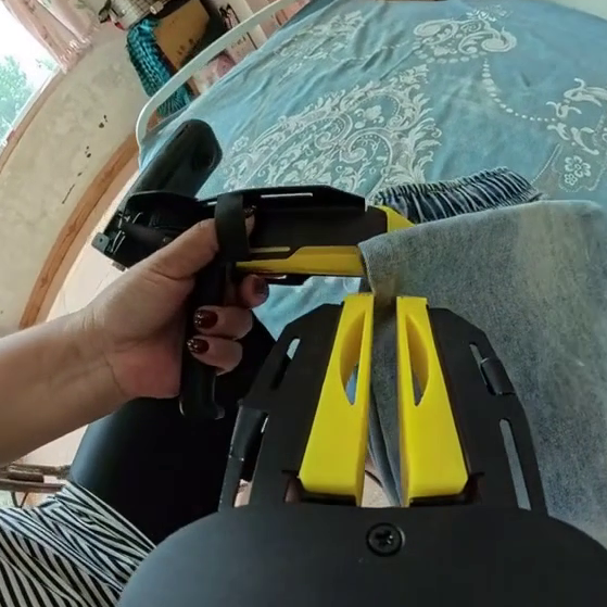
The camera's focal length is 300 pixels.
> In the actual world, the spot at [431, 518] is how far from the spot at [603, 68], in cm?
My estimate is 76.1 centimeters.
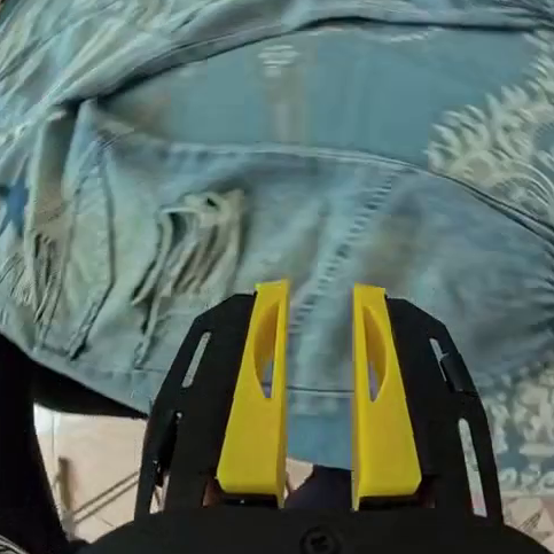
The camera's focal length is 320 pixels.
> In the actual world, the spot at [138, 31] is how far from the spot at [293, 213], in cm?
My estimate is 45.9 centimeters.
